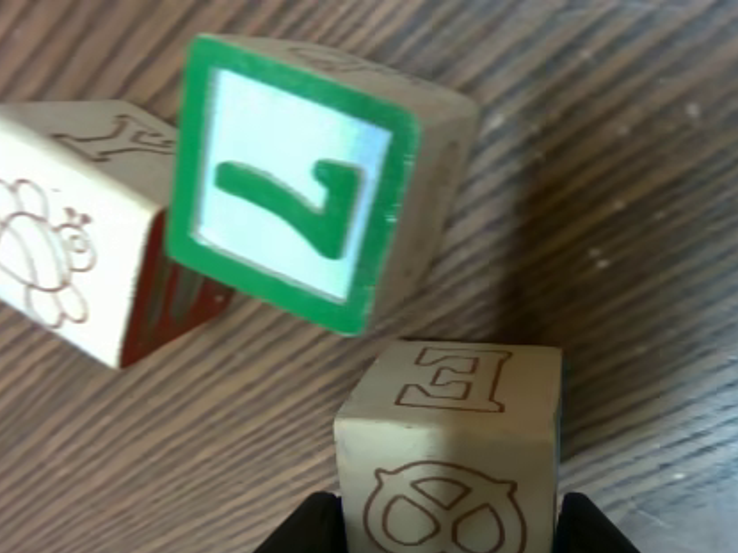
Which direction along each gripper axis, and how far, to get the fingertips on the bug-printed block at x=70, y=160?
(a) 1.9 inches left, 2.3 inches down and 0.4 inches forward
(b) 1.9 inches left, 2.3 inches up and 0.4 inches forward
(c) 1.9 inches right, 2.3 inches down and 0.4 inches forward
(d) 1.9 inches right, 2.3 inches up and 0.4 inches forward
(b) 1.9 inches left, 2.3 inches up and 0.4 inches forward
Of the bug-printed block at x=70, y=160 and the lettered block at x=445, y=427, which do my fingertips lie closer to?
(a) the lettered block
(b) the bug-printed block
(a) the lettered block
